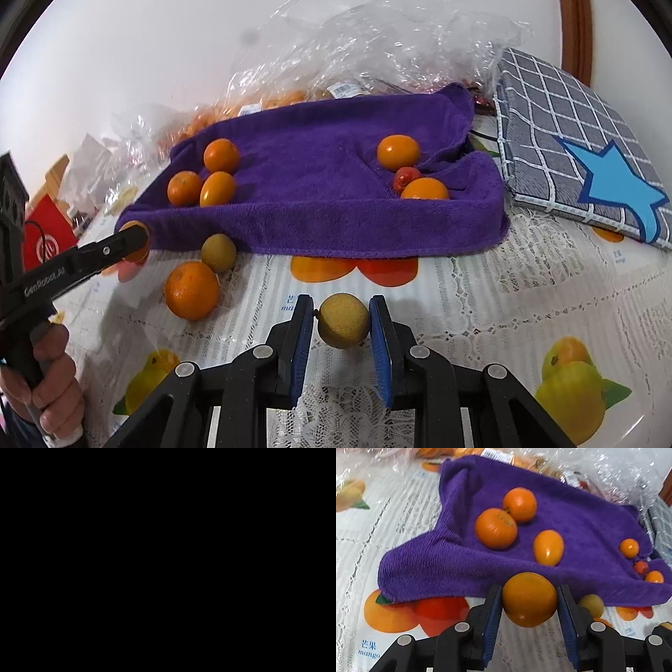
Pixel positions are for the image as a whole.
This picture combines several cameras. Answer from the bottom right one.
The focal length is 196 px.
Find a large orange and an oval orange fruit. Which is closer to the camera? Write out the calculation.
Large orange: pixel (529, 599), depth ≈ 10.5 cm
Oval orange fruit: pixel (549, 548), depth ≈ 19.2 cm
Compare the depths: 10.5 < 19.2
Answer: large orange
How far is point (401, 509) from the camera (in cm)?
18.1
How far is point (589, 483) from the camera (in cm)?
37.9
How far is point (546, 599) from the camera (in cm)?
10.7
